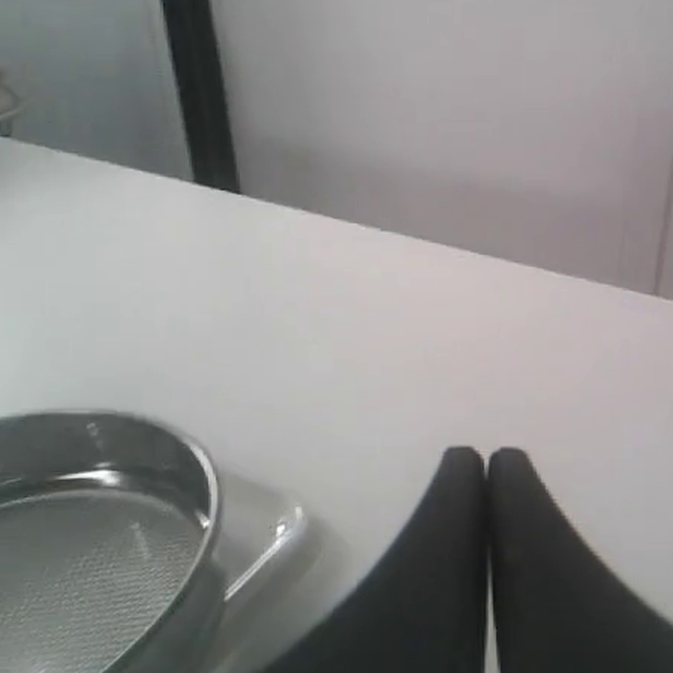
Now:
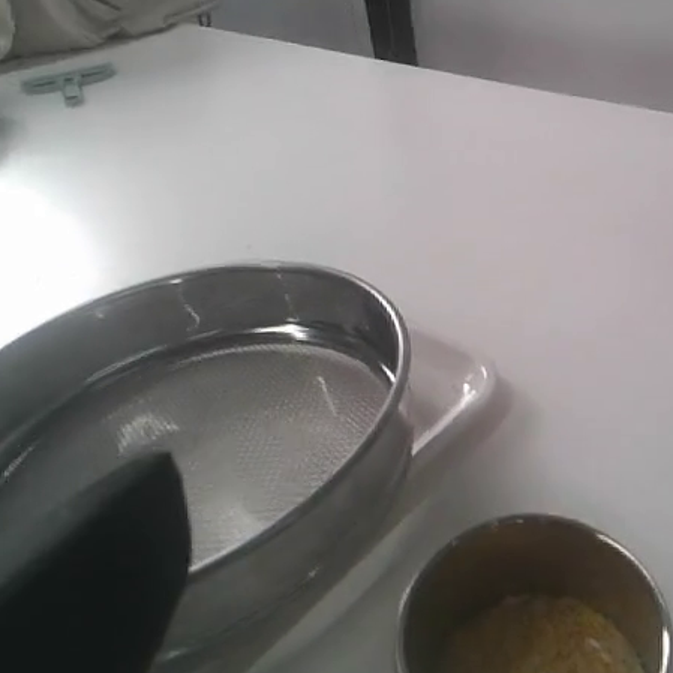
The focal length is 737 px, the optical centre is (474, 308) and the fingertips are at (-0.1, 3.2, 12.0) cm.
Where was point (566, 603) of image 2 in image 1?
out of view
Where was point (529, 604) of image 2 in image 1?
out of view
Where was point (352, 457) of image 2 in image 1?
[164, 615]
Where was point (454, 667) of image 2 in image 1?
out of view
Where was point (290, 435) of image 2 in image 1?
[98, 588]
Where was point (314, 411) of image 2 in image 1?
[125, 560]
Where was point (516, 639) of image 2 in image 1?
out of view
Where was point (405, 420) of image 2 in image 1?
[218, 567]
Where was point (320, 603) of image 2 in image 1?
out of view
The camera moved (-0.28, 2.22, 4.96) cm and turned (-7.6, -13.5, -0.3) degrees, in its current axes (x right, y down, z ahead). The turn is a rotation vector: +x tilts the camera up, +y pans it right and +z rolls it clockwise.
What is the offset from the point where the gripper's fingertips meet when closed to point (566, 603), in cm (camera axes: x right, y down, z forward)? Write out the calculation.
Match in image 1: out of view, so can't triangulate
Depth: about 23.0 cm
Right of the camera = (x - centre x) * depth / focal length = (566 - 474) * 23.0 / 737 = 2.9 cm
Down from the camera = (y - centre y) * depth / focal length = (603 - 308) * 23.0 / 737 = 9.2 cm
Offset = (right, down, depth) - fingertips = (2.9, 9.2, 23.0) - (-0.1, 3.2, 12.0) = (3.0, 6.0, 11.0) cm
Would closing now pinch that exact spot? no
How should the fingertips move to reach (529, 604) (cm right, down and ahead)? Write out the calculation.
Match in image 1: out of view, so can't triangulate
Depth: about 23.0 cm
Right of the camera = (x - centre x) * depth / focal length = (529 - 474) * 23.0 / 737 = 1.7 cm
Down from the camera = (y - centre y) * depth / focal length = (604 - 308) * 23.0 / 737 = 9.2 cm
Offset = (right, down, depth) - fingertips = (1.7, 9.2, 23.0) - (-0.1, 3.2, 12.0) = (1.8, 6.0, 11.0) cm
Would closing now pinch that exact spot? no
